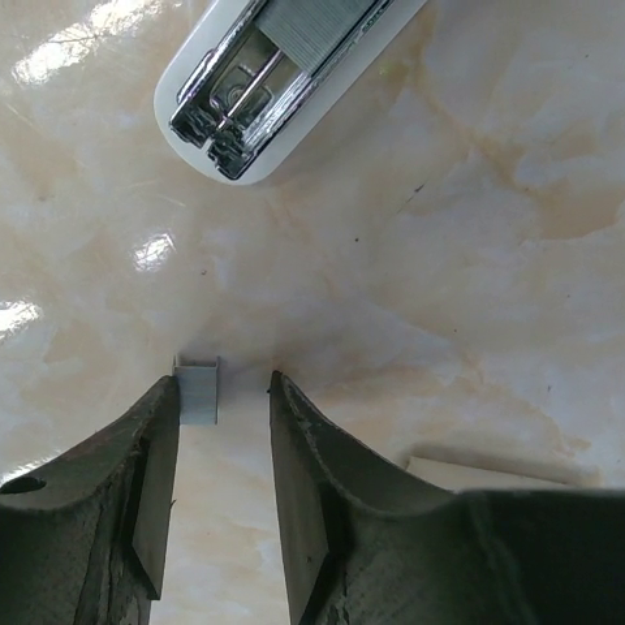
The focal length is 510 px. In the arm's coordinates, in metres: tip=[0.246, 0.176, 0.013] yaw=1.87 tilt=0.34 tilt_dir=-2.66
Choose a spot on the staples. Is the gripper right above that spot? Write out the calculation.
Staples: pixel (198, 393)
Where the gripper would land: (226, 380)
Gap right in the picture ~ -0.009 m
Gap up in the picture ~ -0.005 m
Picture right, in the arm's axes = (cos(yaw), sin(yaw)) = (cos(1.87), sin(1.87)) = (-0.295, 0.956)
Picture up, in the arm's axes = (-sin(yaw), cos(yaw)) = (-0.956, -0.295)
Move = gap right * picture right + gap up * picture up = -0.009 * (-0.295, 0.956) + (-0.005) * (-0.956, -0.295) = (0.007, -0.007) m
Goal = tip + move = (0.246, 0.176) + (0.007, -0.007) = (0.253, 0.169) m
Length of the move = sqrt(0.007**2 + (-0.007)**2) = 0.010 m
Lined up (within 0.02 m)? 0.010 < 0.02, so yes
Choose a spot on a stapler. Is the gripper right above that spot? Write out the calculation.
Stapler: pixel (212, 98)
Where the gripper would land: (226, 380)
Gap right in the picture ~ 0.000 m
Gap up in the picture ~ 0.081 m
Picture right, in the arm's axes = (cos(yaw), sin(yaw)) = (cos(1.87), sin(1.87)) = (-0.295, 0.956)
Picture up, in the arm's axes = (-sin(yaw), cos(yaw)) = (-0.956, -0.295)
Move = gap right * picture right + gap up * picture up = 0.000 * (-0.295, 0.956) + 0.081 * (-0.956, -0.295) = (-0.077, -0.024) m
Goal = tip + move = (0.246, 0.176) + (-0.077, -0.024) = (0.169, 0.152) m
Length of the move = sqrt((-0.077)**2 + (-0.024)**2) = 0.081 m
Lined up (within 0.02 m)? 0.081 >= 0.02, so no
